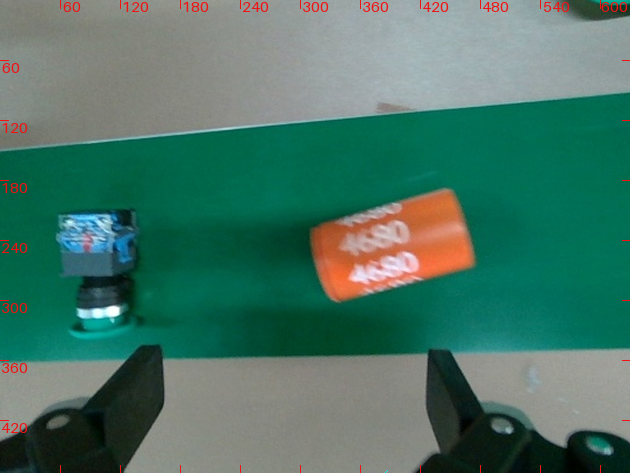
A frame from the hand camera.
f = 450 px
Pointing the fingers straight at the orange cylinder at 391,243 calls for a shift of 41 mm to the right and 32 mm up.
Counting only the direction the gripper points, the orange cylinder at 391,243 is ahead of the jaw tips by 51 mm.
